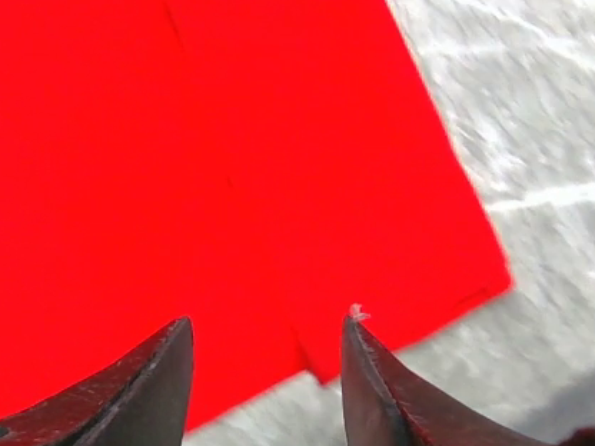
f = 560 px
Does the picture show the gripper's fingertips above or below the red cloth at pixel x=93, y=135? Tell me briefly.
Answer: In the picture, the gripper's fingertips are below the red cloth at pixel x=93, y=135.
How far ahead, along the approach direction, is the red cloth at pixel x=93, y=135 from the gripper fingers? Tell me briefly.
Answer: 110 millimetres.
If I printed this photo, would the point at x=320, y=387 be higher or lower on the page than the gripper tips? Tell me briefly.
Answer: The point at x=320, y=387 is lower in the photo.
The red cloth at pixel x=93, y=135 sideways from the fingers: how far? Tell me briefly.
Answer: Should be 75 millimetres left.
